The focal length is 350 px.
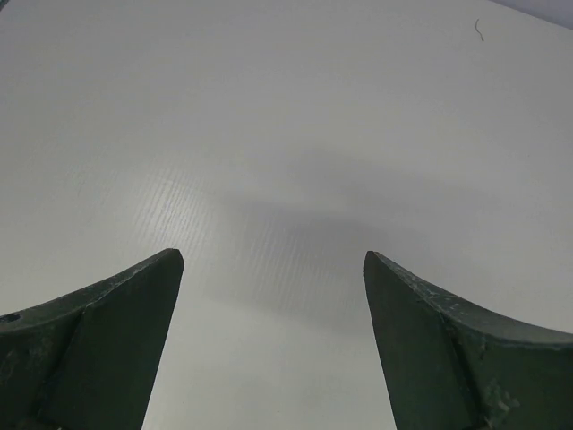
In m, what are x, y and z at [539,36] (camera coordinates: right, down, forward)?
(0.319, -0.227, 0.436)

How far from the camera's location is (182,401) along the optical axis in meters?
0.248

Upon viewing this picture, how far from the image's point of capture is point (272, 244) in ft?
0.973

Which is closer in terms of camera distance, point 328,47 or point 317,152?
point 317,152

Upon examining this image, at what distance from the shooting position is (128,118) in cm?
31.7

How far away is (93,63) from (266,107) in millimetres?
170

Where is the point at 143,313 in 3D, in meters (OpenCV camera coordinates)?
(-0.047, 0.032, 0.116)

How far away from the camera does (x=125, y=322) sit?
10.4 cm

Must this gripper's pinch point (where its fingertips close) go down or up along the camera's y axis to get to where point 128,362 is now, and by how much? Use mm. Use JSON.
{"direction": "down", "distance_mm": 26}

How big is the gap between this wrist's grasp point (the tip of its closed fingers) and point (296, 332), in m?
0.145

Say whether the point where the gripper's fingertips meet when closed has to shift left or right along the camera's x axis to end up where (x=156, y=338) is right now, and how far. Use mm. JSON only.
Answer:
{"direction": "left", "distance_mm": 49}

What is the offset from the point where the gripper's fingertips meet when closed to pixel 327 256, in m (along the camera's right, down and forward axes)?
(0.034, 0.015, 0.151)

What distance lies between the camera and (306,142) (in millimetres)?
335

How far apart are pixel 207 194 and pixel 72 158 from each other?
0.119 m

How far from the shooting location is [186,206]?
297 mm

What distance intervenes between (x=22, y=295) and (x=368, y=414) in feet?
0.895

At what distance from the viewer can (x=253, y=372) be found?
261 mm

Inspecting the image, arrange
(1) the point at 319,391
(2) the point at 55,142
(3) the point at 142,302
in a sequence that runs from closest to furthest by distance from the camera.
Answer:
(3) the point at 142,302, (1) the point at 319,391, (2) the point at 55,142

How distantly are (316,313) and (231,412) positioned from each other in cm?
9.5

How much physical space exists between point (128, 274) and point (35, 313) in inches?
1.31

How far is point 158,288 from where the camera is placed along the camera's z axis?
12.8 centimetres

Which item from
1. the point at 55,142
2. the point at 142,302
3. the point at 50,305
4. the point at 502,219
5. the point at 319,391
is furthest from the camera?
the point at 502,219

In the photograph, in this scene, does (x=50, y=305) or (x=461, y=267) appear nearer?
(x=50, y=305)

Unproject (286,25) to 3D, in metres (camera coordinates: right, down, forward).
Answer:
(0.001, -0.211, 0.382)

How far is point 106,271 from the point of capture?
271 mm

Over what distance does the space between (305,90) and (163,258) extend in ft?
0.893

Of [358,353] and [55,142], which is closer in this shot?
[358,353]
